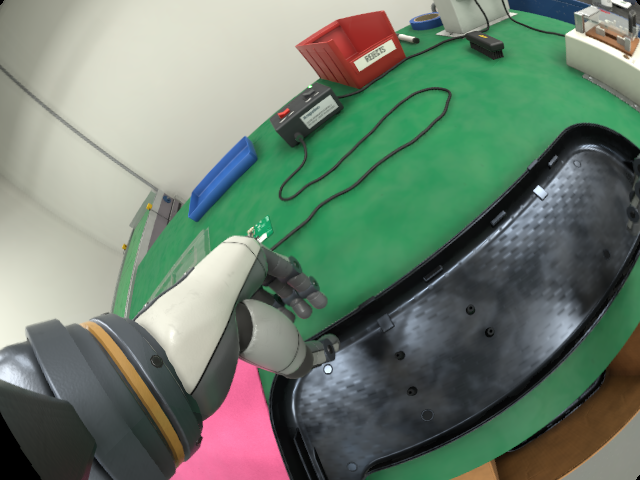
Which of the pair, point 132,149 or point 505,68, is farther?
point 132,149

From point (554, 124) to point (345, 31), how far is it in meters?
0.581

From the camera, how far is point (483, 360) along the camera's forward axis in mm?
137

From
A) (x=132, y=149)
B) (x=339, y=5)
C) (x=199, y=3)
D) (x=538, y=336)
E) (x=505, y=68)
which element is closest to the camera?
(x=538, y=336)

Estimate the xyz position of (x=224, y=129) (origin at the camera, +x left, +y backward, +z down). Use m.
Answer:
(0.550, -1.202, -0.637)

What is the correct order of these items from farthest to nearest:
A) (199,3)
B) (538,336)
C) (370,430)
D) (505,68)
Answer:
(199,3) > (505,68) > (370,430) > (538,336)

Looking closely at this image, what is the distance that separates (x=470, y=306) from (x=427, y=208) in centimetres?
11.2

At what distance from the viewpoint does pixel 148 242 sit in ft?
3.058

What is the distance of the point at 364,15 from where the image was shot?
1.184 ft

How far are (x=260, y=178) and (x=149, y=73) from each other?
44.20 inches

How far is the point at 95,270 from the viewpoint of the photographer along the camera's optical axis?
1.161 m

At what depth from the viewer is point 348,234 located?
272mm

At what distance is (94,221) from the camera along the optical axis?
118.6 cm

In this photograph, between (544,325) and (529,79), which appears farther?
(529,79)

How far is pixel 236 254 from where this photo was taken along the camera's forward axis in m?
0.113

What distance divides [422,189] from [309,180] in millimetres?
180

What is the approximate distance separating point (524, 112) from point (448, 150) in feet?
0.437

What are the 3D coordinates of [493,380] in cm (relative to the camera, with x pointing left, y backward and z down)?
(-13.1, -12.5, 10.6)

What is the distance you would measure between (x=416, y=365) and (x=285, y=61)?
4.618 ft

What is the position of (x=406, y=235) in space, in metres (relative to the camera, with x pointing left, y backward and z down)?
(-0.087, -0.230, -0.005)

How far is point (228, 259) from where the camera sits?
10.7cm

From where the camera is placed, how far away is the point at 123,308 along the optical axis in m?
0.728

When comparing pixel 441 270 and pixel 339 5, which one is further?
pixel 339 5
